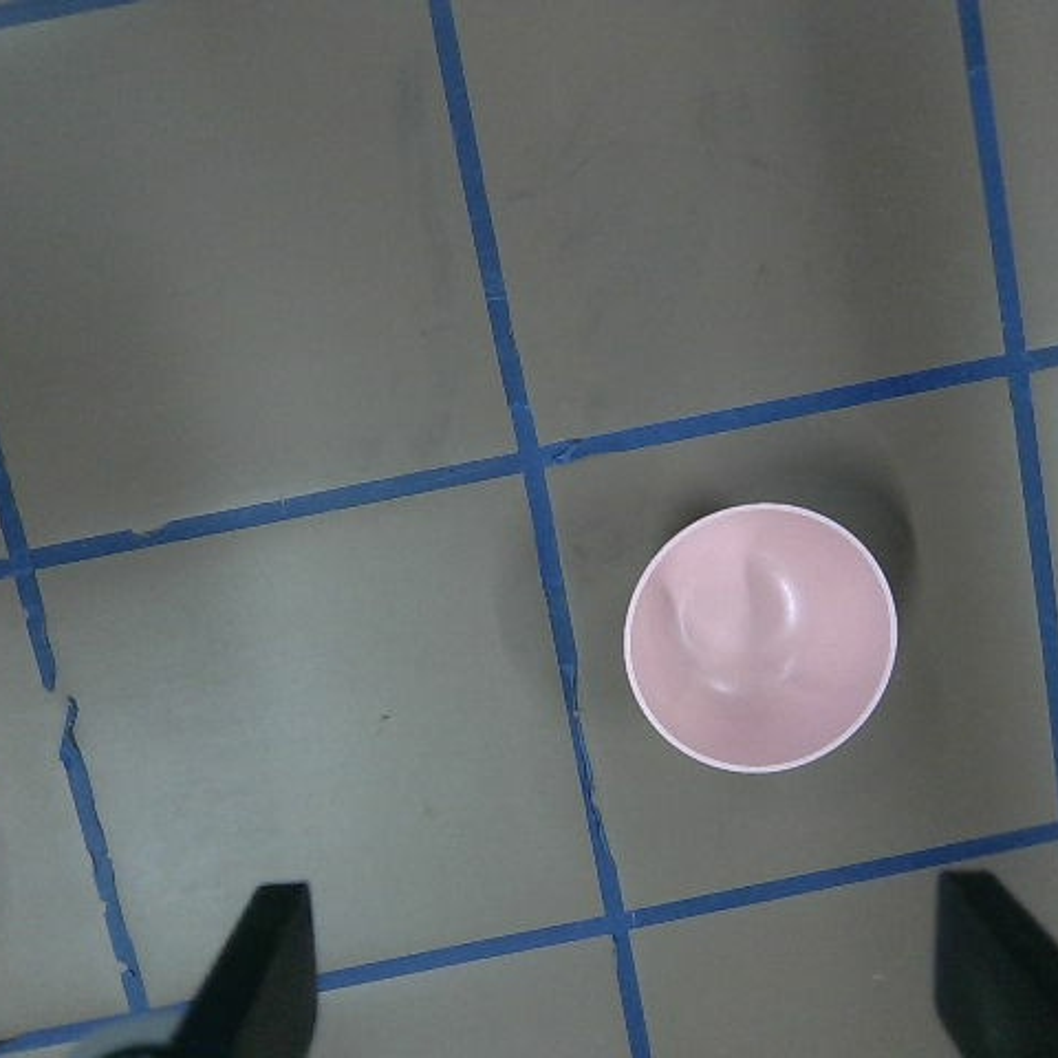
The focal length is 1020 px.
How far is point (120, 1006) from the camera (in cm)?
51.0
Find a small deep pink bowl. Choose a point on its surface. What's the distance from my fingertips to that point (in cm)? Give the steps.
Where the fingertips would meet: pixel (618, 901), depth ≈ 16.0 cm
Small deep pink bowl: pixel (759, 635), depth ≈ 49.2 cm
Ahead = object depth - fingertip depth = 49.2 - 16.0 = 33.2 cm
Right of the fingertips ≈ 9.3 cm
Down from the fingertips ≈ -0.8 cm
Distance = sqrt(ahead^2 + right^2 + down^2) = sqrt(33.2^2 + 9.3^2 + (-0.8)^2) = 34.5 cm
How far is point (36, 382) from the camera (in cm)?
46.3
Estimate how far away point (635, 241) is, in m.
0.466
